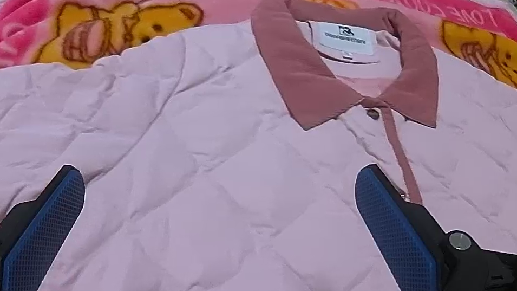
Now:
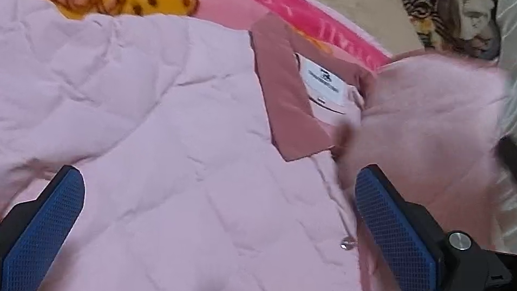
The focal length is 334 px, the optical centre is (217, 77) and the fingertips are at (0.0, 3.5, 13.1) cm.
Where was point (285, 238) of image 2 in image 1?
[312, 208]
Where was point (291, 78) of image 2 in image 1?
[296, 47]
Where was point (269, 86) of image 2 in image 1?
[272, 63]
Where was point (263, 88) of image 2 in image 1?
[268, 67]
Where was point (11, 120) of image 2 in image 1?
[33, 161]
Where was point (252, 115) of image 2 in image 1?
[260, 96]
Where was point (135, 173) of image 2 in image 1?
[141, 178]
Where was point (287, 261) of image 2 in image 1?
[313, 231]
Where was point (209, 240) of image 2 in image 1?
[220, 224]
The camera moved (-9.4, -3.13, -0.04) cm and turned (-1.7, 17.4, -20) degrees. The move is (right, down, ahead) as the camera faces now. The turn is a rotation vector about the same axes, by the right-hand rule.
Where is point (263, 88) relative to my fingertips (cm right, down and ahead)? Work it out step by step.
Same point in image 1: (268, 67)
Lens distortion: small
Without the rotation = (268, 67) rotated by (1.7, -17.4, 20) degrees = (170, 58)
Parallax in x = 170 - 263 = -93 px
Pixels from centre = 170 - 217 = -47 px
Depth = (focal length * move right - pixels from centre * move ahead) / parallax = (334 * (-9.4) - (-47) * (-0.04)) / (-93) = (-3139.6 - 1.88) / (-93) = -3141.48 / (-93) = 33.8 cm
Right of the camera = (x - centre x) * depth / focal length = (263 - 217) * 33.8 / 334 = 4.7 cm
Down from the camera = (y - centre y) * depth / focal length = (88 - 77) * 33.8 / 334 = 1.1 cm
Offset = (right, down, depth) - fingertips = (4.7, 1.1, 33.8) - (0.0, 3.5, 13.1) = (4.7, -2.4, 20.7) cm
Between the fingers? no
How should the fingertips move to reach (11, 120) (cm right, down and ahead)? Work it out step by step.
Same point in image 1: (33, 161)
Lens distortion: too large to triangulate
Estimated depth ≈ 17.5 cm
Right of the camera ≈ -12.7 cm
Down from the camera ≈ 2.6 cm
Offset = (right, down, depth) - fingertips = (-12.7, 2.6, 17.5) - (0.0, 3.5, 13.1) = (-12.7, -0.9, 4.4) cm
Between the fingers? no
